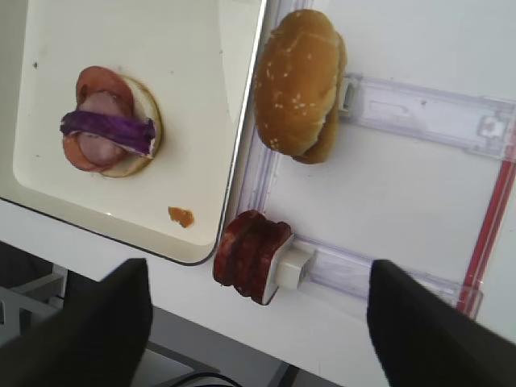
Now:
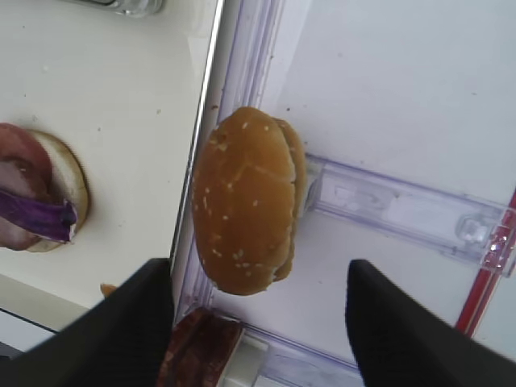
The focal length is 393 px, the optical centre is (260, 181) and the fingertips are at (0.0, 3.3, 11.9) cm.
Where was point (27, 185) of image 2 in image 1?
[118, 107]
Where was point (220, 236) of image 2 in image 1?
[281, 91]
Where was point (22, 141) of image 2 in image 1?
[112, 77]
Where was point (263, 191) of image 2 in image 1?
[315, 48]
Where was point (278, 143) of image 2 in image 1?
[325, 20]
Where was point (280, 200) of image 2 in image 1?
[329, 55]
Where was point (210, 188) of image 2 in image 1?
[271, 61]
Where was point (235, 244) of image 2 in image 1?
[293, 92]
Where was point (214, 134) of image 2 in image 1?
[272, 32]
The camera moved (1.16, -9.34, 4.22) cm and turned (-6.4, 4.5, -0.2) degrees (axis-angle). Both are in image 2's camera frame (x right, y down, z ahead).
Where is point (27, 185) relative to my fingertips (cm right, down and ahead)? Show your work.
Same point in image 1: (118, 107)
Lens distortion: small
Without the rotation = (118, 107) rotated by (6.4, -4.5, 0.2) degrees = (78, 56)
Disparity in y = 56 - 185 = -129 px
Pixels from centre = 56 - 181 = -125 px
Depth = (focal length * move down - pixels from centre * move ahead) / disparity = (393 * (-9.34) - (-125) * 4.22) / (-129) = (-3670.62 - (-527.5)) / (-129) = -3143.12 / (-129) = 24.4 cm
Right of the camera ≈ -14.3 cm
Down from the camera ≈ 0.2 cm
Offset = (right, down, depth) - fingertips = (-14.3, 0.2, 24.4) - (0.0, 3.3, 11.9) = (-14.3, -3.1, 12.5) cm
If I closed now, would that point be between the fingertips? no
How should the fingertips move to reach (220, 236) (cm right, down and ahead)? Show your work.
Same point in image 1: (281, 91)
Lens distortion: small
Without the rotation = (281, 91) rotated by (6.4, -4.5, 0.2) degrees = (251, 44)
Disparity in y = 44 - 236 = -192 px
Pixels from centre = 44 - 181 = -137 px
Depth = (focal length * move down - pixels from centre * move ahead) / disparity = (393 * (-9.34) - (-137) * 4.22) / (-192) = (-3670.62 - (-578.14)) / (-192) = -3092.48 / (-192) = 16.1 cm
Right of the camera = (x - centre x) * depth / focal length = (220 - 260) * 16.1 / 393 = -1.6 cm
Down from the camera = (y - centre y) * depth / focal length = (236 - 181) * 16.1 / 393 = 2.3 cm
Offset = (right, down, depth) - fingertips = (-1.6, 2.3, 16.1) - (0.0, 3.3, 11.9) = (-1.6, -1.0, 4.2) cm
If I closed now, would that point be between the fingertips? no
